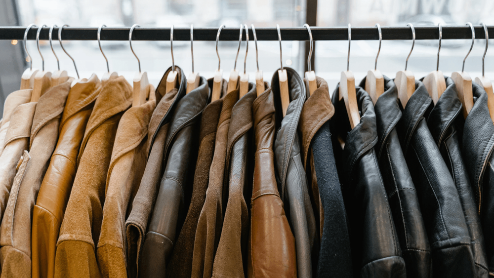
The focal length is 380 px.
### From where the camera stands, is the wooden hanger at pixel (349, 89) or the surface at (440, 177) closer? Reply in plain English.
I'd say the surface at (440, 177).

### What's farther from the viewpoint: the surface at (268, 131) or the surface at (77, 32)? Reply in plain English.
I think the surface at (77, 32).

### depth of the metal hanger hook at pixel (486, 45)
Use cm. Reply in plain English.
I'd estimate 55.6 cm.

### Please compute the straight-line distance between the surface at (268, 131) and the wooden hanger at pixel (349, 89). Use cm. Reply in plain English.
roughly 15.0 cm

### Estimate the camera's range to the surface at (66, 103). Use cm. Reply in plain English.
It's 55.5 cm away.

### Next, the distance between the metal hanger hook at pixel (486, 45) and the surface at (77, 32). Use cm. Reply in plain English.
It comes to 60.6 cm.

